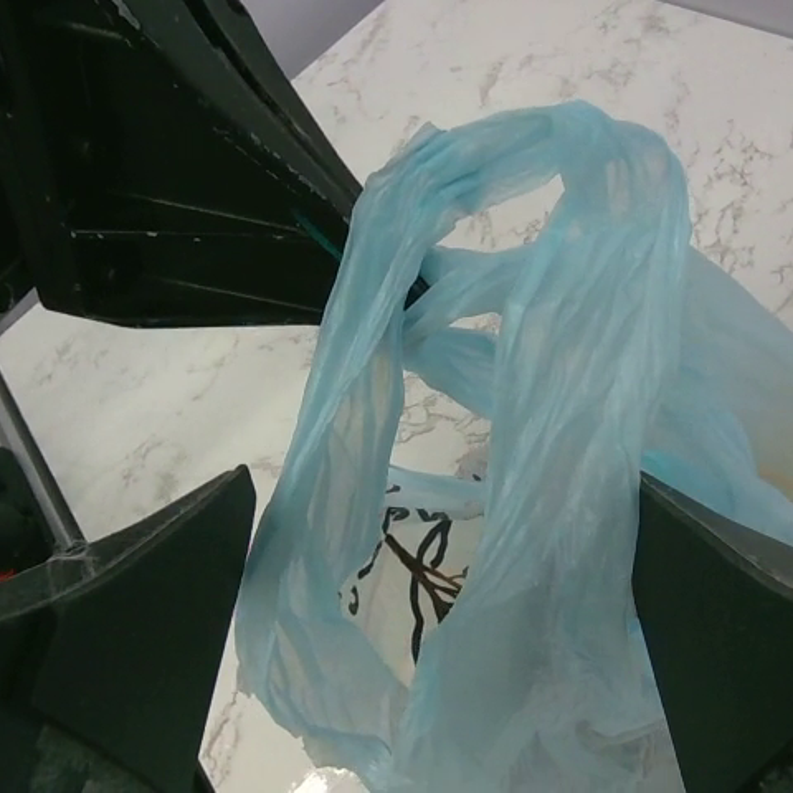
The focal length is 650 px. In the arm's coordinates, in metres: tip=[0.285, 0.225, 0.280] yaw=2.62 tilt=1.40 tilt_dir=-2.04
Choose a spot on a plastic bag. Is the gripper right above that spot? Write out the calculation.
Plastic bag: at (602, 380)
Going straight down, the gripper lands at: (571, 658)
Gap right in the picture ≈ 0.040 m
Gap up in the picture ≈ 0.014 m
Picture right, in the arm's axes = (cos(yaw), sin(yaw)) = (cos(2.62), sin(2.62)) = (-0.867, 0.498)
Picture up, in the arm's axes = (-sin(yaw), cos(yaw)) = (-0.498, -0.867)
Move = gap right * picture right + gap up * picture up = 0.040 * (-0.867, 0.498) + 0.014 * (-0.498, -0.867) = (-0.042, 0.008) m
New position = tip + move = (0.285, 0.225) + (-0.042, 0.008) = (0.243, 0.233) m
Length of the move = sqrt((-0.042)^2 + 0.008^2) = 0.043 m
Lined up (within 0.02 m)? 0.043 >= 0.02, so no
